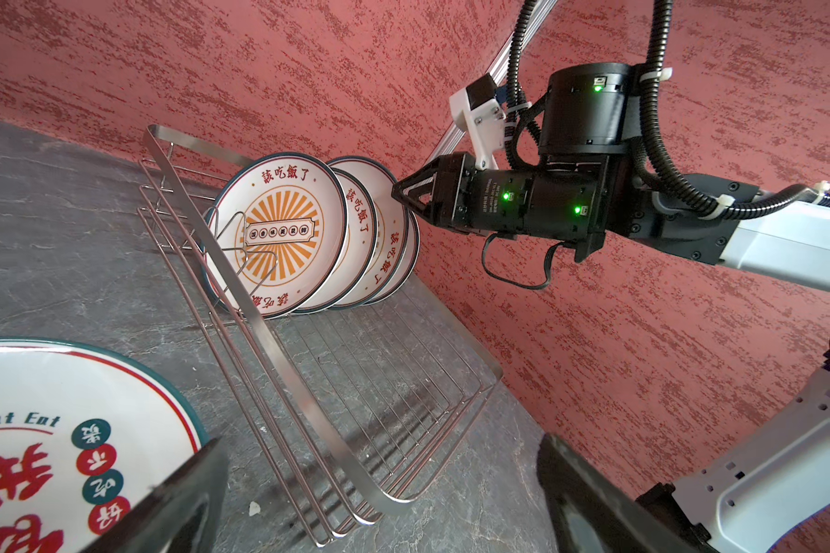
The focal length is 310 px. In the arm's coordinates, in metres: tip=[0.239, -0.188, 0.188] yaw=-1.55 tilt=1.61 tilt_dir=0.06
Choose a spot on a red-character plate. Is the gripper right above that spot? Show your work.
Red-character plate: at (70, 429)
Going straight down, the gripper lands: below the picture
Gap right in the picture ≈ -0.114 m
Gap up in the picture ≈ 0.078 m
Picture right, in the arm's axes = (cos(yaw), sin(yaw)) = (cos(-1.55), sin(-1.55)) = (0.021, -1.000)
Picture up, in the arm's axes = (-sin(yaw), cos(yaw)) = (1.000, 0.021)
Move = gap right × picture right + gap up × picture up = -0.114 × (0.021, -1.000) + 0.078 × (1.000, 0.021) = (0.076, 0.116) m
Target = tip + move = (0.239, -0.188) + (0.076, 0.116) = (0.315, -0.072) m
Length of the move = √(0.076² + 0.116²) = 0.139 m
Lined up (within 0.02 m)? 0.139 ≥ 0.02, so no
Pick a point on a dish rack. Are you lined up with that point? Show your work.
Dish rack: at (363, 389)
Going straight down, the gripper lands: below the picture
Gap right in the picture ≈ 0.096 m
Gap up in the picture ≈ 0.245 m
Picture right, in the arm's axes = (cos(yaw), sin(yaw)) = (cos(-1.55), sin(-1.55)) = (0.021, -1.000)
Picture up, in the arm's axes = (-sin(yaw), cos(yaw)) = (1.000, 0.021)
Move = gap right × picture right + gap up × picture up = 0.096 × (0.021, -1.000) + 0.245 × (1.000, 0.021) = (0.247, -0.091) m
Target = tip + move = (0.239, -0.188) + (0.247, -0.091) = (0.486, -0.279) m
Length of the move = √(0.247² + (-0.091)²) = 0.263 m
Lined up (within 0.02 m)? 0.263 ≥ 0.02, so no
